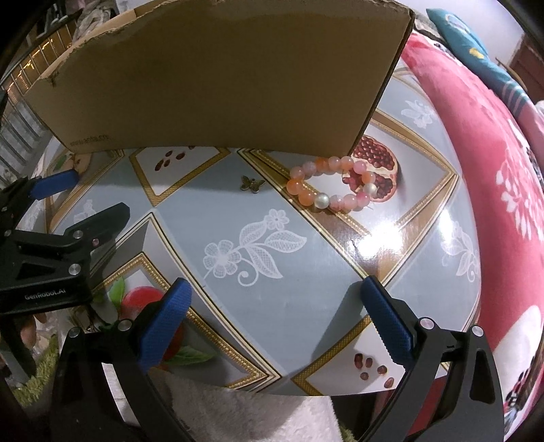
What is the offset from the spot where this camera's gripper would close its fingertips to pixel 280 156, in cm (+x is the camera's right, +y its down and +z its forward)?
(0.0, -8.3, 1.1)

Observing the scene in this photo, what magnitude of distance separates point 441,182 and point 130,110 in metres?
0.242

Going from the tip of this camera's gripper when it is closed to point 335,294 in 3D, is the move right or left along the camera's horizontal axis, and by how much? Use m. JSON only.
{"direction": "right", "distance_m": 0.031}

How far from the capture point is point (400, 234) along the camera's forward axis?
4.79 inches

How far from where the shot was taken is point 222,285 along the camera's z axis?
0.110m

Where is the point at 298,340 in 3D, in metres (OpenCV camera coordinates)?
(0.011, 0.064, 0.102)

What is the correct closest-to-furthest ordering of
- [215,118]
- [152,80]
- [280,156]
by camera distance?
[152,80], [215,118], [280,156]

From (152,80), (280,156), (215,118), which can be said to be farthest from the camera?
(280,156)

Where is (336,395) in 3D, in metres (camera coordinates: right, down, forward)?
(0.035, 0.102, 0.089)

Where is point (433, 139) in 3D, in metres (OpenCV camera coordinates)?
(0.149, -0.081, 0.148)

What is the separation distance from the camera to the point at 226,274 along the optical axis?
113 mm

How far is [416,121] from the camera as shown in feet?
0.510

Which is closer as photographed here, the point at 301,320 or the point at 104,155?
the point at 301,320

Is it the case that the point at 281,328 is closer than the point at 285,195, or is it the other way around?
the point at 281,328

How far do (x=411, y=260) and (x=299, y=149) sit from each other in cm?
10.7

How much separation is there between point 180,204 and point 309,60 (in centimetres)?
11.2

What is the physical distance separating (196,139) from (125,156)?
0.075 meters

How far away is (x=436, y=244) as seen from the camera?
11.8 cm

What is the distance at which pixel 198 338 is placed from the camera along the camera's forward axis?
9.9 centimetres

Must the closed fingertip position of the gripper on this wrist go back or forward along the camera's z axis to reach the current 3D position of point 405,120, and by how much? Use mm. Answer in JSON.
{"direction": "forward", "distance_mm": 27}

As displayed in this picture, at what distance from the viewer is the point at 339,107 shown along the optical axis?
0.097 metres

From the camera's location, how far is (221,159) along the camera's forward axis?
0.139 metres

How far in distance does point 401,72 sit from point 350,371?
1.062ft

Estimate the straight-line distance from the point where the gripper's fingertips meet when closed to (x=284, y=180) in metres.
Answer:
0.064

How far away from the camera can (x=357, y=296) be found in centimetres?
11.0

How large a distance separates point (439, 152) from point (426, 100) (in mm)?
87
